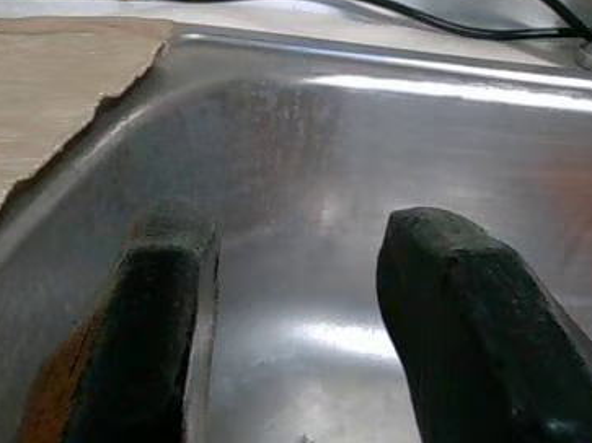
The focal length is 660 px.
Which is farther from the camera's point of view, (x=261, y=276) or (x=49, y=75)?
(x=261, y=276)

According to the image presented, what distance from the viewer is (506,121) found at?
0.333 meters

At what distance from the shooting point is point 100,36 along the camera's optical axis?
1.047ft

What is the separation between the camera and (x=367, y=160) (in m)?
0.346

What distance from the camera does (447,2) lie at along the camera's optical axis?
39.9cm

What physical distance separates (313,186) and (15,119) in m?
0.161

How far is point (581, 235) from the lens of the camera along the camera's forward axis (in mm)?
358

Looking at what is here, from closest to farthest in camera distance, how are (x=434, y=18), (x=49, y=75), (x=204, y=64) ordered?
(x=49, y=75)
(x=204, y=64)
(x=434, y=18)

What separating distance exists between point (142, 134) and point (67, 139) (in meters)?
0.049

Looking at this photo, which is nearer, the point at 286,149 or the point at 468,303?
the point at 468,303

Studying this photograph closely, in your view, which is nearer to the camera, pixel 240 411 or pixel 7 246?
pixel 7 246

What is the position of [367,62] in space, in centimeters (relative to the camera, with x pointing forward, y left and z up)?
(33.7, -3.8, 8.4)

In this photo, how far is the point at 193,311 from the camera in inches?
2.80

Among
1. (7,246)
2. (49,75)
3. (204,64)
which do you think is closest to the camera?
(7,246)

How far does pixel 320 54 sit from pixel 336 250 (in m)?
0.109

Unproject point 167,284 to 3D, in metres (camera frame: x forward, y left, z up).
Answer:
(0.073, 0.015, -0.007)

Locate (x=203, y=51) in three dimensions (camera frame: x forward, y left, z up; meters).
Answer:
(0.331, 0.049, 0.090)

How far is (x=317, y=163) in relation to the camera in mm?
342

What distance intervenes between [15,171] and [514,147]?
24.6cm

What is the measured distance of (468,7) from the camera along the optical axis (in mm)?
398

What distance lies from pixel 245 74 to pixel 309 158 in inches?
2.20

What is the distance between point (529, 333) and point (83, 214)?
0.193m

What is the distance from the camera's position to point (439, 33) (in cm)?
39.3
